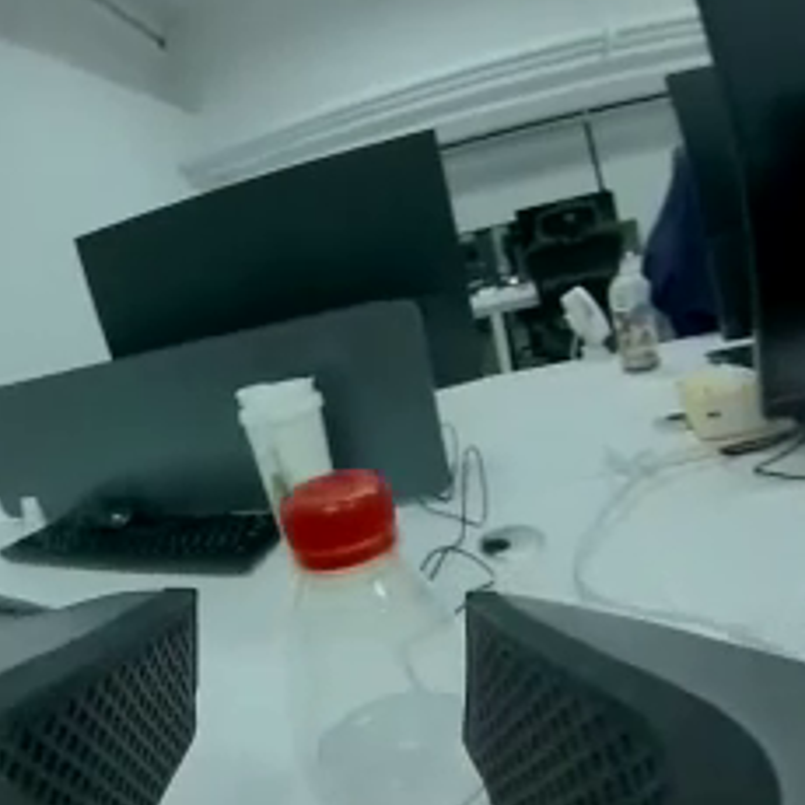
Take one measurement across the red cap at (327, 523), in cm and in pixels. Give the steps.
Real size ≈ 2.9 cm
Endpoints: (288, 537), (391, 502)
Size in pixels = sqrt((391 - 288)^2 + (537 - 502)^2) = 109 px
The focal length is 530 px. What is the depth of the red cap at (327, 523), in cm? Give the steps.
Distance from the camera = focal length * real size / size in pixels = 530 * 2.9 / 109 = 14.1 cm
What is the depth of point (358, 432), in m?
0.620
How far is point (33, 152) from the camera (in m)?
2.102
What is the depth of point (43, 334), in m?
1.991
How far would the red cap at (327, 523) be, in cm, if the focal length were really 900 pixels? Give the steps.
Distance from the camera = focal length * real size / size in pixels = 900 * 2.9 / 109 = 23.9 cm
